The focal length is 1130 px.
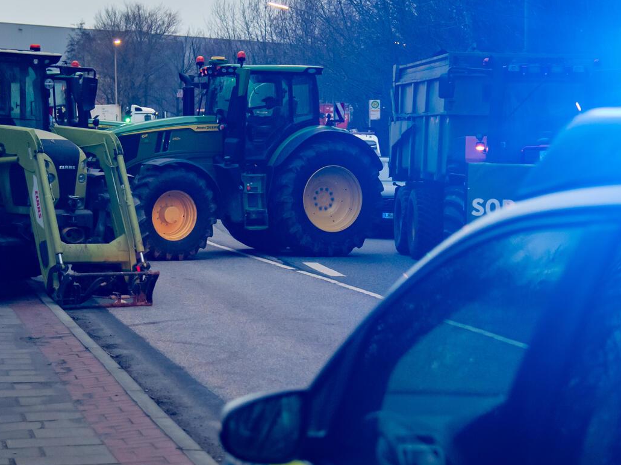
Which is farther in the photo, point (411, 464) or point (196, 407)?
point (196, 407)

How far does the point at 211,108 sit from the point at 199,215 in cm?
218

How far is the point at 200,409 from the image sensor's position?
7.28 metres

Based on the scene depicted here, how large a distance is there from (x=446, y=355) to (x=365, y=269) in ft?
44.3

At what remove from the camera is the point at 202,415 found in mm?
7095

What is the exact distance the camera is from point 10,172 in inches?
456

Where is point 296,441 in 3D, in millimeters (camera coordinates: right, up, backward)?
(-29, -423, -2277)

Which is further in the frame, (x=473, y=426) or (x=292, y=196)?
(x=292, y=196)

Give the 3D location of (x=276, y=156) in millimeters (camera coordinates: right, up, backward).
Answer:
(-500, 1122, -16602)

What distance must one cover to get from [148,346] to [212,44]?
2334 inches

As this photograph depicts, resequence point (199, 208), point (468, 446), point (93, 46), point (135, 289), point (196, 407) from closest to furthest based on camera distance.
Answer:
1. point (468, 446)
2. point (196, 407)
3. point (135, 289)
4. point (199, 208)
5. point (93, 46)

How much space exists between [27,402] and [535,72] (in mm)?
10282

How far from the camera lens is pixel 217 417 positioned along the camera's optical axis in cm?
705

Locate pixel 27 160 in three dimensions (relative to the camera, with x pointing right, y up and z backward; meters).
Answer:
(-2.82, 0.72, -11.12)

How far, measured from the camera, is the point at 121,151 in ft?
38.5

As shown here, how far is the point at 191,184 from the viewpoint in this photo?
15.9 m

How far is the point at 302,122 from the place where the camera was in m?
17.2

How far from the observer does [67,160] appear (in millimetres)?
11411

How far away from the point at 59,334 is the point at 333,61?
123ft

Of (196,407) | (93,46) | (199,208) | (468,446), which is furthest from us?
(93,46)

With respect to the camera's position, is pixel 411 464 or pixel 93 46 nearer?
pixel 411 464

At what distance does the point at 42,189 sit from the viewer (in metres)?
10.8

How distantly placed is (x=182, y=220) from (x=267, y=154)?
1.70m
